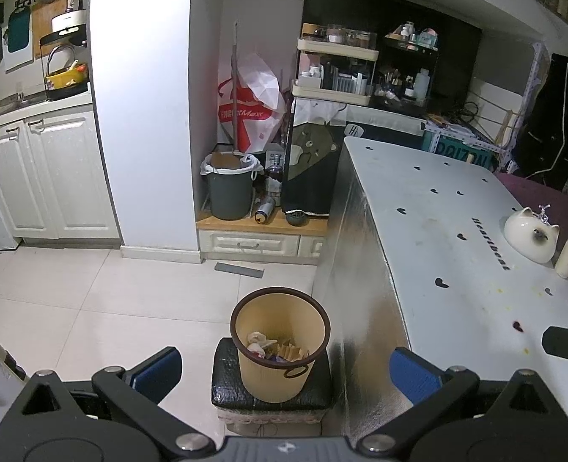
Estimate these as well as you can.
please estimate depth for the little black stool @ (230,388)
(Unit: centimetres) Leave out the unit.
83.6
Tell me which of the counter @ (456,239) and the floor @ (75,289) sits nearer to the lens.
counter
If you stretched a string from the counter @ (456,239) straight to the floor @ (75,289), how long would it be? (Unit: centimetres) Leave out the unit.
163.6
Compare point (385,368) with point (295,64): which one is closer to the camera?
point (385,368)
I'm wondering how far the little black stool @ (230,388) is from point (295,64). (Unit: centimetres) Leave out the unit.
140.3
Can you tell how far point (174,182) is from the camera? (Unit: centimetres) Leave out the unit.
130.8
